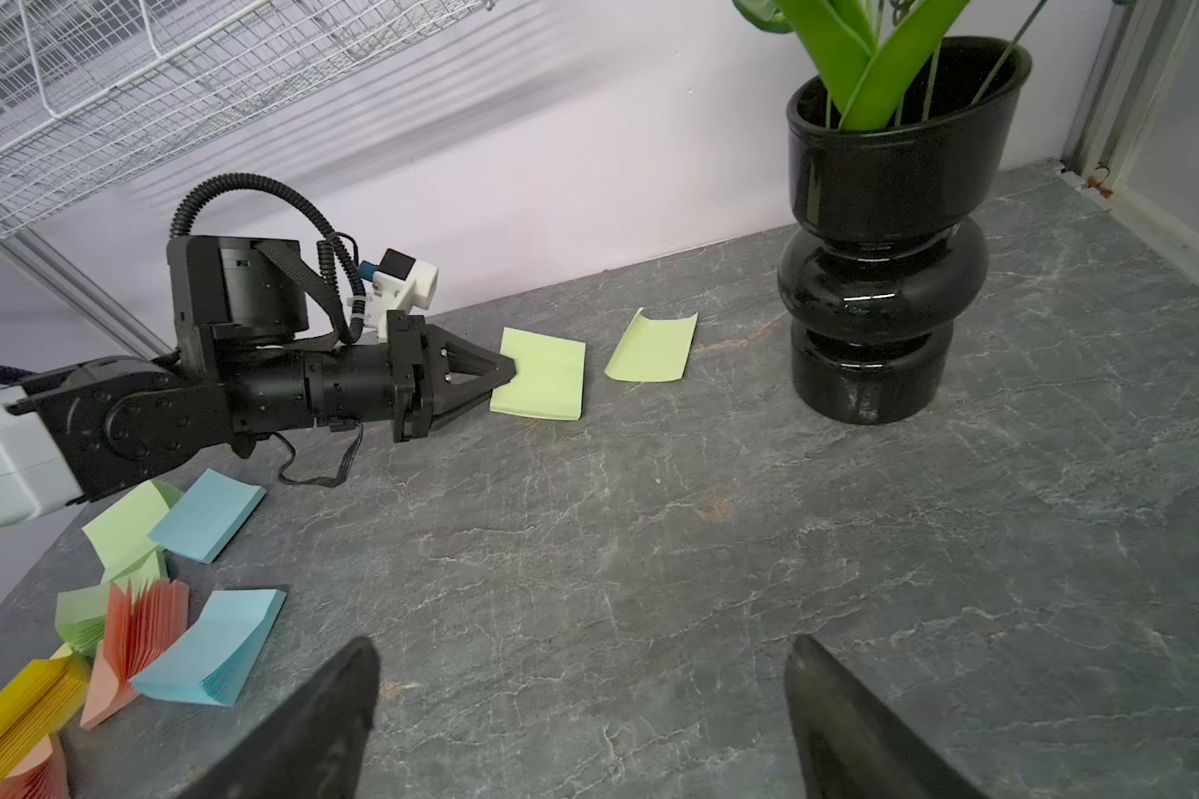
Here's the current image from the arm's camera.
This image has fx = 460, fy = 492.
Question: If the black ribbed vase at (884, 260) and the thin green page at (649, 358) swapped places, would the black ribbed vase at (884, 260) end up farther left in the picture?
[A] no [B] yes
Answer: B

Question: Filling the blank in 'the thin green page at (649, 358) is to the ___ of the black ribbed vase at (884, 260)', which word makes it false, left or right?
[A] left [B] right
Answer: B

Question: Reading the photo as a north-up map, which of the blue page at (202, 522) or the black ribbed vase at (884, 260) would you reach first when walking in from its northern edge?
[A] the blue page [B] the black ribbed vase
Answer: B

